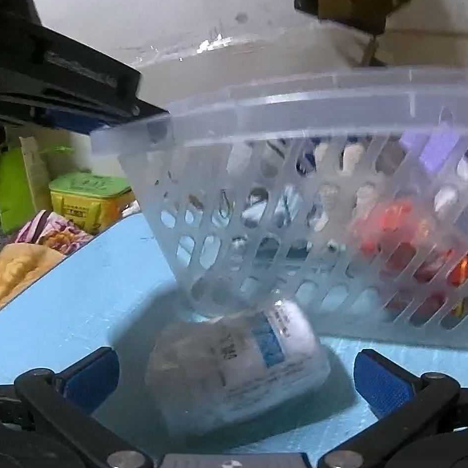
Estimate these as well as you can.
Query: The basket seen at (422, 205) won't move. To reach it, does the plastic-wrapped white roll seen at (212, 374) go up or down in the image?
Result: up
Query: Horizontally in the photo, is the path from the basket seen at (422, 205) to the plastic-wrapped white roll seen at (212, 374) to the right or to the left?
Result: left
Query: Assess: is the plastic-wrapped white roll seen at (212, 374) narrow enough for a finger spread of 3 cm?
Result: No.
